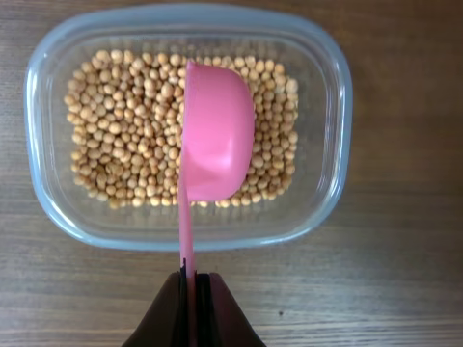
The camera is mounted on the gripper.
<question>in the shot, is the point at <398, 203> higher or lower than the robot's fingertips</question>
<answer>higher</answer>
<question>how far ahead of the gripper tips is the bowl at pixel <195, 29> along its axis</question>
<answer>3.6 in</answer>
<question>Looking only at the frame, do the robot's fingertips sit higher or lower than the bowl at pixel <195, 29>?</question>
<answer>lower</answer>
